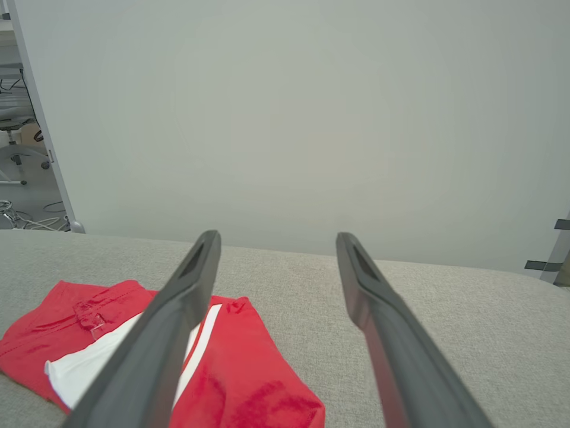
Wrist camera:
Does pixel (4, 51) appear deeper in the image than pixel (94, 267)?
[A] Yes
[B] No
A

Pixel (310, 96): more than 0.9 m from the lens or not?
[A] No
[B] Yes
A

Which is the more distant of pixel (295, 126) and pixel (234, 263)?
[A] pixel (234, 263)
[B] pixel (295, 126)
B

